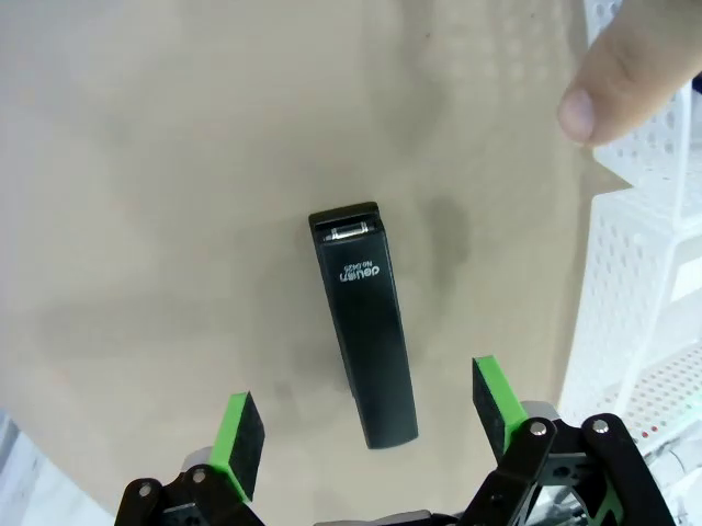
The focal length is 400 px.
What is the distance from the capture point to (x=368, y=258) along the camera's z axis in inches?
6.21

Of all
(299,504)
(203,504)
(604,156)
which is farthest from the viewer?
(299,504)

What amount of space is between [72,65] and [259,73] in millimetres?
88

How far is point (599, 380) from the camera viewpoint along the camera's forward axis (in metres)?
0.212

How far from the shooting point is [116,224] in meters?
0.168

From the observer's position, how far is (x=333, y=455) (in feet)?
0.891

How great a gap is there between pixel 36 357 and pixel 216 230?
0.160 m

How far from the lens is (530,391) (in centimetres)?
27.3

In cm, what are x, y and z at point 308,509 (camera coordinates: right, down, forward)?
(-3.8, 21.3, 30.9)

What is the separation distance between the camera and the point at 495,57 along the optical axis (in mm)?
158

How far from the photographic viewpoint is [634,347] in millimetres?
168

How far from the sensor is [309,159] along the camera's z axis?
6.69 inches

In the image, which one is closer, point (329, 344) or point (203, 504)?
point (203, 504)

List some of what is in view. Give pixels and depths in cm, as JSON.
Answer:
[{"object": "stapler", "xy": [365, 322], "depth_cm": 16.5}]

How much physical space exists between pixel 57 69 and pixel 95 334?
145 millimetres

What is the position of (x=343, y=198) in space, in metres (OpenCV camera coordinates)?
(-0.004, -0.032, 0.181)

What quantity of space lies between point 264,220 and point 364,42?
0.300 feet

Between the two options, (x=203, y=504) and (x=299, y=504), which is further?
(x=299, y=504)
